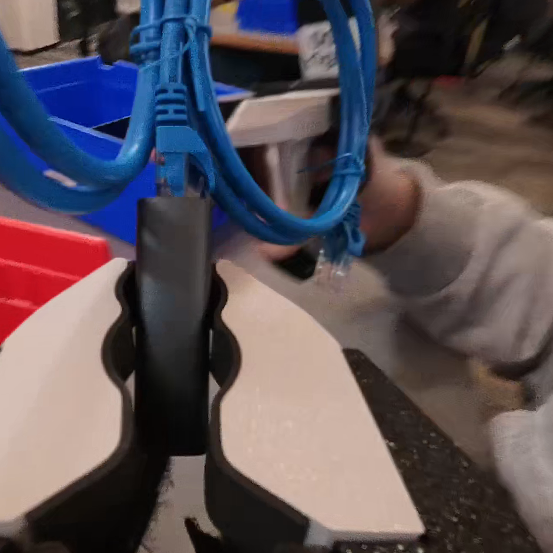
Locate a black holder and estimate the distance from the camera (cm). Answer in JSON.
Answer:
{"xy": [173, 322], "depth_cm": 10.5}

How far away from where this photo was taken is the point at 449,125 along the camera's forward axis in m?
3.78

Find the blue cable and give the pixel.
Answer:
(287, 102)

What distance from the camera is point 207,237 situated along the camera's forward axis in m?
0.11

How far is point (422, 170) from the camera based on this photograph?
0.35 metres

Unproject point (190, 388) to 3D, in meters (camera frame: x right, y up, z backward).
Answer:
(-0.021, -0.026, -0.105)

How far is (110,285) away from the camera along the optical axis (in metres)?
0.10

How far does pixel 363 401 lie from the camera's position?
0.09 m

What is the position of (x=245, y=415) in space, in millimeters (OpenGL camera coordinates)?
(-6, -23, -79)

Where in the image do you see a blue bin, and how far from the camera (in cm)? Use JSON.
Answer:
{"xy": [85, 96], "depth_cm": 57.8}

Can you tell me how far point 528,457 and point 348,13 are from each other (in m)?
0.21

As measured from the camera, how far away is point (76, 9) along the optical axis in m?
4.44

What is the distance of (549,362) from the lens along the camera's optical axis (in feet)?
1.17

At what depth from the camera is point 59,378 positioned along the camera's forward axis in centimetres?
7.8
